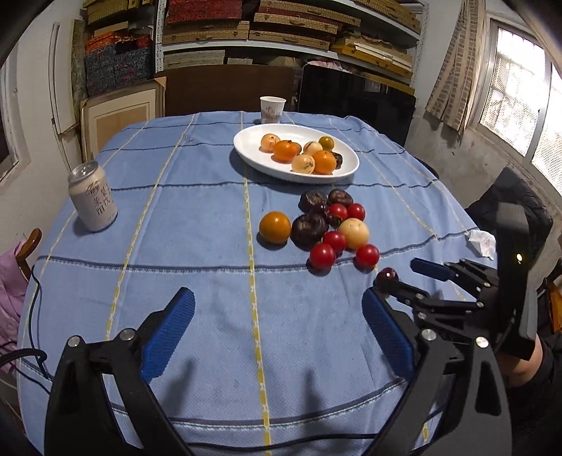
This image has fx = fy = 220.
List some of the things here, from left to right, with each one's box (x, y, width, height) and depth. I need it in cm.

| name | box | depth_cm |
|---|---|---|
| white oval plate | [234, 124, 125, 60] | 41.9 |
| white paper cup | [260, 96, 26, 27] | 51.4 |
| pale yellow round fruit | [260, 133, 20, 20] | 40.7 |
| dark brown mushroom | [291, 213, 37, 37] | 25.8 |
| pale yellow round fruit | [292, 154, 23, 20] | 34.1 |
| dark brown mushroom | [298, 190, 30, 23] | 30.4 |
| pale yellow round fruit | [303, 141, 20, 15] | 40.8 |
| red cherry tomato | [309, 242, 27, 27] | 23.3 |
| red cherry tomato | [322, 231, 25, 24] | 25.2 |
| red cherry tomato | [327, 203, 21, 19] | 29.2 |
| dark brown mushroom | [328, 189, 25, 18] | 32.2 |
| pale yellow round fruit | [339, 218, 31, 32] | 25.9 |
| red cherry tomato | [347, 203, 19, 18] | 29.8 |
| red cherry tomato | [355, 244, 25, 24] | 24.2 |

